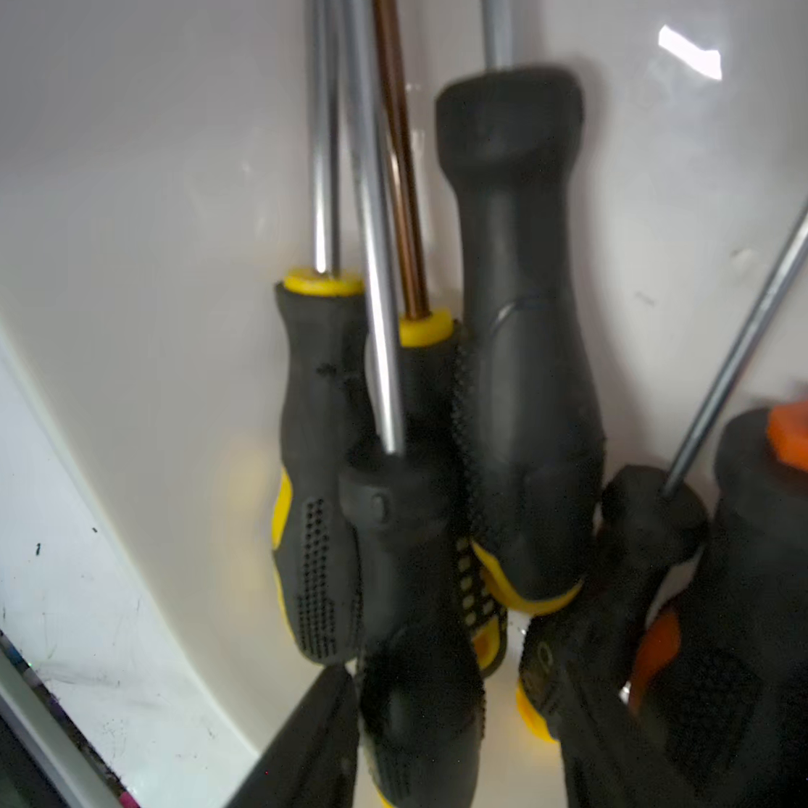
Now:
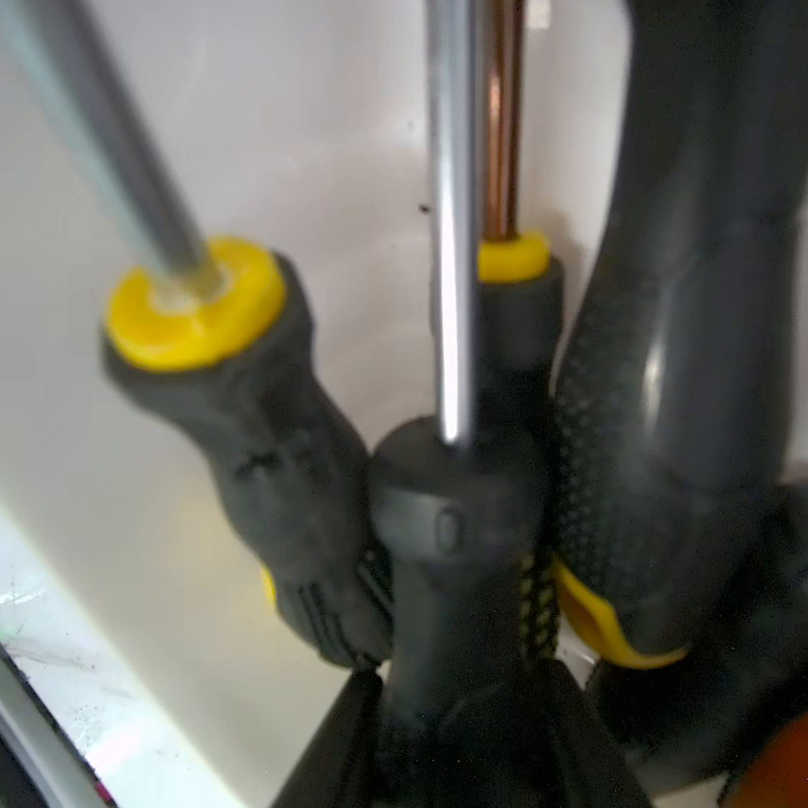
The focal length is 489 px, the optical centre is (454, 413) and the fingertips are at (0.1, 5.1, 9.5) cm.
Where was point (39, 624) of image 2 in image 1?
[69, 648]
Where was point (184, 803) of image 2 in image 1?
[201, 802]
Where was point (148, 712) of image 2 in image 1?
[171, 717]
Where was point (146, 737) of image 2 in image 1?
[168, 743]
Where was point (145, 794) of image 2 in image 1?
[166, 798]
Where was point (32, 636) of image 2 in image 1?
[62, 660]
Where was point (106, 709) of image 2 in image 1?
[131, 721]
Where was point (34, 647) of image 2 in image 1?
[64, 670]
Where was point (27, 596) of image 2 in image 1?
[58, 622]
